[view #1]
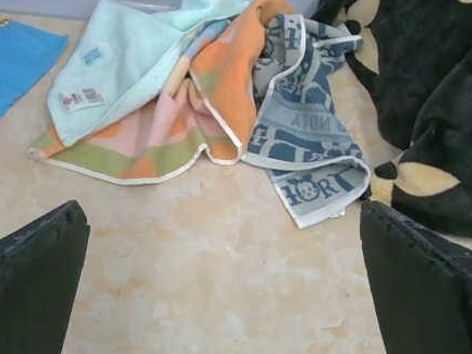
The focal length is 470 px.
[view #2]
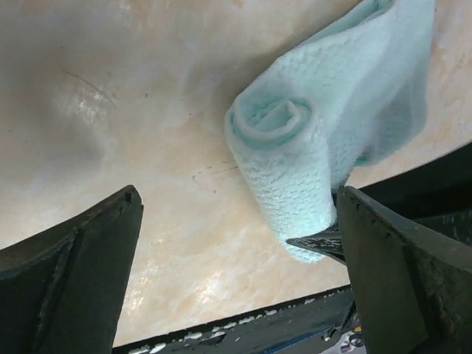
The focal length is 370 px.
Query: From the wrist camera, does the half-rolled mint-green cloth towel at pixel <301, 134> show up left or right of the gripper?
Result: right
